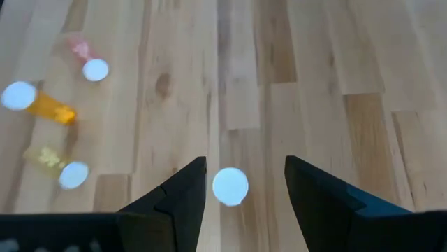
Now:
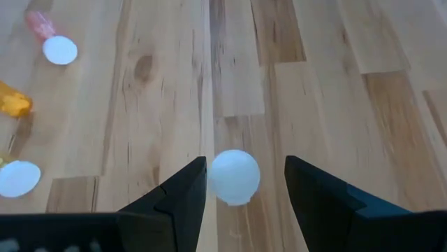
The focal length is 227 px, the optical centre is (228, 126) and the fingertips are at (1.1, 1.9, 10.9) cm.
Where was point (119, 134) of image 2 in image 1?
[145, 141]
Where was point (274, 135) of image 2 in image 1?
[267, 146]
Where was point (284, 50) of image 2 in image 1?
[279, 71]
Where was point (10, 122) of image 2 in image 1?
[61, 129]
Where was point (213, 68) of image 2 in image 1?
[219, 86]
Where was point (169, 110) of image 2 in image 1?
[184, 122]
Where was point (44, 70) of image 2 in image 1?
[82, 85]
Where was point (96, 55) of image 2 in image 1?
[123, 72]
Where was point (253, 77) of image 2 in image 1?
[252, 95]
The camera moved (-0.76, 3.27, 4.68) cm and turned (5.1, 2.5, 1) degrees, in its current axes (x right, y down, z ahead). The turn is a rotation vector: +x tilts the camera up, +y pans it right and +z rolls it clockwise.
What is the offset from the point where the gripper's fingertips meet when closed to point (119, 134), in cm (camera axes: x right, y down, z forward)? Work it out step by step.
Match in image 1: (145, 141)
Lens distortion: small
With the camera's turn undone = (145, 141) rotated by (-5.1, -2.5, -1) degrees = (133, 163)
Parallax in y = 163 - 134 = 29 px
Pixels from centre = 163 - 126 = 37 px
Depth = (focal length * move down - pixels from centre * move ahead) / parallax = (227 * 3.27 - 37 * 4.68) / 29 = (742.29 - 173.16) / 29 = 569.13 / 29 = 19.6 cm
Right of the camera = (x - centre x) * depth / focal length = (119 - 228) * 19.6 / 227 = -9.4 cm
Down from the camera = (y - centre y) * depth / focal length = (134 - 126) * 19.6 / 227 = 0.7 cm
From the fingertips = (right, down, depth) - fingertips = (-9.4, 0.7, 19.6) - (1.1, 1.9, 10.9) = (-10.5, -1.2, 8.7) cm
Would the fingertips close on that exact spot? no
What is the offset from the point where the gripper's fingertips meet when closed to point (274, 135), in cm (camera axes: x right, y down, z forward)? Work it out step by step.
Match in image 1: (267, 146)
Lens distortion: small
With the camera's turn undone = (267, 146) rotated by (-5.1, -2.5, -1) degrees = (258, 166)
Parallax in y = 166 - 135 = 31 px
Pixels from centre = 166 - 126 = 40 px
Depth = (focal length * move down - pixels from centre * move ahead) / parallax = (227 * 3.27 - 40 * 4.68) / 31 = (742.29 - 187.2) / 31 = 555.09 / 31 = 17.9 cm
Right of the camera = (x - centre x) * depth / focal length = (274 - 228) * 17.9 / 227 = 3.6 cm
Down from the camera = (y - centre y) * depth / focal length = (135 - 126) * 17.9 / 227 = 0.7 cm
From the fingertips = (right, down, depth) - fingertips = (3.6, 0.7, 17.9) - (1.1, 1.9, 10.9) = (2.5, -1.2, 7.0) cm
Would the fingertips close on that exact spot? no
